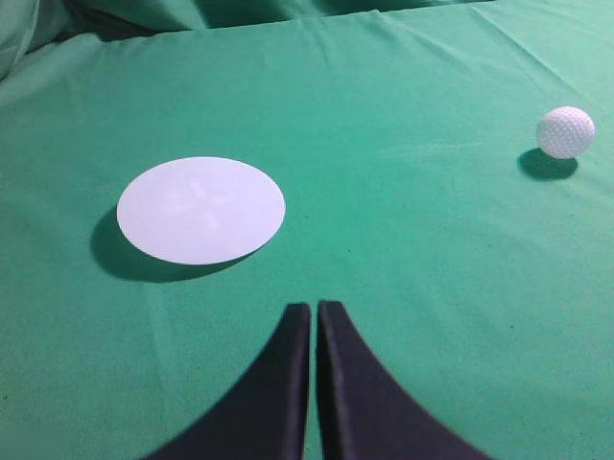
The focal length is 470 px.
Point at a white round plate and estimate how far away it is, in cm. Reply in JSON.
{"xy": [202, 210], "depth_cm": 34.0}
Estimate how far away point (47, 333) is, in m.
0.271
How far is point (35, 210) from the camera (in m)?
0.357
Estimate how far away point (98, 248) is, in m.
0.323
